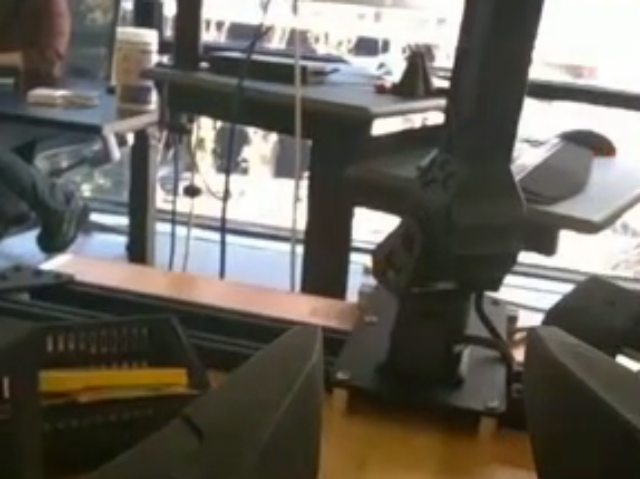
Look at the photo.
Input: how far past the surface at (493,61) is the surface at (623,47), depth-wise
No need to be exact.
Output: Approximately 2.3 m.
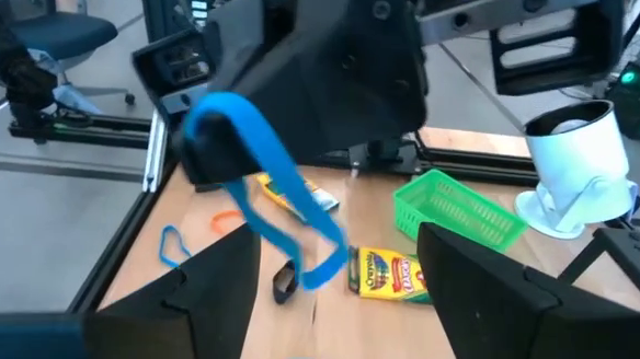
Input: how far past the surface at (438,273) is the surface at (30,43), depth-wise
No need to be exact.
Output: Approximately 1.5 m.
